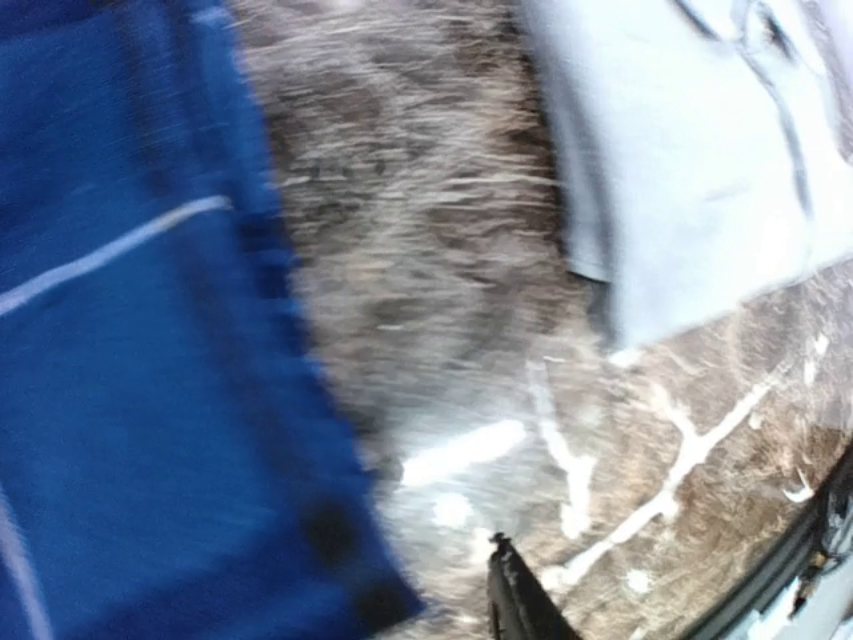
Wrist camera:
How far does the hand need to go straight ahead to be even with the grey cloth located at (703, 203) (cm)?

Something like 6.6cm.

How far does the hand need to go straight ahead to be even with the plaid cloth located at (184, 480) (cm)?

Something like 1.5cm.

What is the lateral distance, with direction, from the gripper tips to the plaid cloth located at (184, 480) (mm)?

Close to 62mm left.

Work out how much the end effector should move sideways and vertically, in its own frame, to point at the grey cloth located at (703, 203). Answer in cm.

It's 8.9cm right and 7.1cm up in the gripper's frame.

